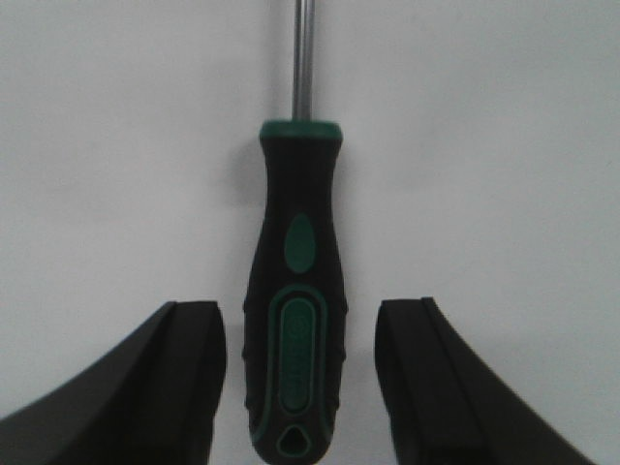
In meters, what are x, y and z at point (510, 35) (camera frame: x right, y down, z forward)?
(0.075, -0.063, 0.171)

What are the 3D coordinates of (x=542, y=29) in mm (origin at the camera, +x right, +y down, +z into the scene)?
(87, -65, 172)

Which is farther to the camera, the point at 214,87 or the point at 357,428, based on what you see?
the point at 357,428

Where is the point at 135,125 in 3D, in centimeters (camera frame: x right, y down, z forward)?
(-5.7, -3.0, 16.8)

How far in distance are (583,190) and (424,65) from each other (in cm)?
7.6

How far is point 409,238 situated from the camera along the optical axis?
0.588ft

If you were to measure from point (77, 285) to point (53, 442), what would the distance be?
12.2 centimetres

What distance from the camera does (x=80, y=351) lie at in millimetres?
178

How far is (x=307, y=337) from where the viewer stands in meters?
0.14

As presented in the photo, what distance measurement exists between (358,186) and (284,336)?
6.3cm

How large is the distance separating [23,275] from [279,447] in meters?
0.11

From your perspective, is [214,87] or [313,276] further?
[214,87]

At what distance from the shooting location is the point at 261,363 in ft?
0.48

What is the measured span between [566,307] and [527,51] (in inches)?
3.84

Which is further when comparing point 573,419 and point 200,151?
point 573,419

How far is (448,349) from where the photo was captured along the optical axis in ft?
0.29

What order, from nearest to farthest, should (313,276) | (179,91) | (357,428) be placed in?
(313,276), (179,91), (357,428)

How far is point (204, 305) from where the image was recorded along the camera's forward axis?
0.11 meters

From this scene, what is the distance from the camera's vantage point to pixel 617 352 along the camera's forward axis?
0.19m

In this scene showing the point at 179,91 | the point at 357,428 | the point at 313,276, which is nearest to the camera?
the point at 313,276

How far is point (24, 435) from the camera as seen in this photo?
2.56 inches

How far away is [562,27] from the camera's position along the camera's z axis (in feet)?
0.56

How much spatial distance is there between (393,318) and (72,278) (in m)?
0.13
